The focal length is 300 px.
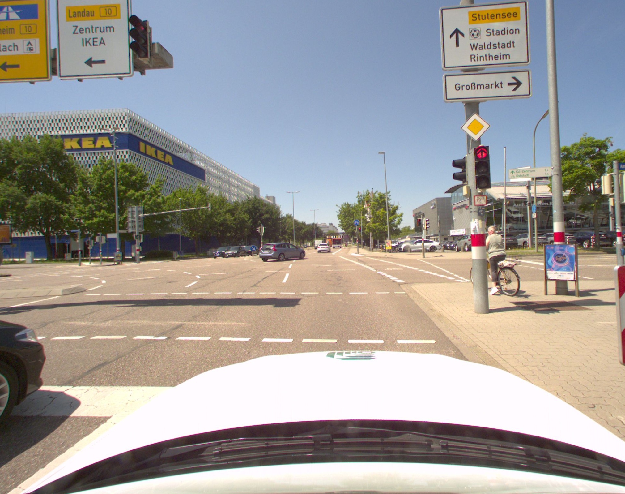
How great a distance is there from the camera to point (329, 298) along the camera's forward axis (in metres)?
7.73

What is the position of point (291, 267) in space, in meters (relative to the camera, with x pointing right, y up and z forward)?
(-1.10, -1.15, 17.50)

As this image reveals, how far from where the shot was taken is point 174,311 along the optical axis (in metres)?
6.98

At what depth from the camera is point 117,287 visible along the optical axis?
11.6 m

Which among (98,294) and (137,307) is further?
(98,294)

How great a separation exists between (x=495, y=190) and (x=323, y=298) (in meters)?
44.5

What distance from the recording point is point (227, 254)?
39.0 meters

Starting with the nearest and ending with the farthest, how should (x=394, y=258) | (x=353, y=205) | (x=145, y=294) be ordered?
(x=145, y=294) < (x=394, y=258) < (x=353, y=205)

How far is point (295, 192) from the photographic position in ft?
169

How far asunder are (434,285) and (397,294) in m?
1.75

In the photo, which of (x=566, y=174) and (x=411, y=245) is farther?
(x=411, y=245)

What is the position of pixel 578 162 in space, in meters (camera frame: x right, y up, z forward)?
(17.14, 5.32, 17.26)

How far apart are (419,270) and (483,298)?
6.44m

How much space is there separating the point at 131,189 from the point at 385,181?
1571 inches

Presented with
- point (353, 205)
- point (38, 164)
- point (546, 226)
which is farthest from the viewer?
point (353, 205)

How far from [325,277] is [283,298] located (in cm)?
432

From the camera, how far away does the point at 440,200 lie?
2807 inches

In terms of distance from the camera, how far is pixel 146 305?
25.6 ft

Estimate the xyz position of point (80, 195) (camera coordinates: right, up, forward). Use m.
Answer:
(-32.43, 7.30, 46.52)

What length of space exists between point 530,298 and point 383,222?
2912cm

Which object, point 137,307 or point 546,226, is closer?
point 137,307

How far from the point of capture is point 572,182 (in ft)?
57.9

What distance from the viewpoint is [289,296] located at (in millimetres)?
8264
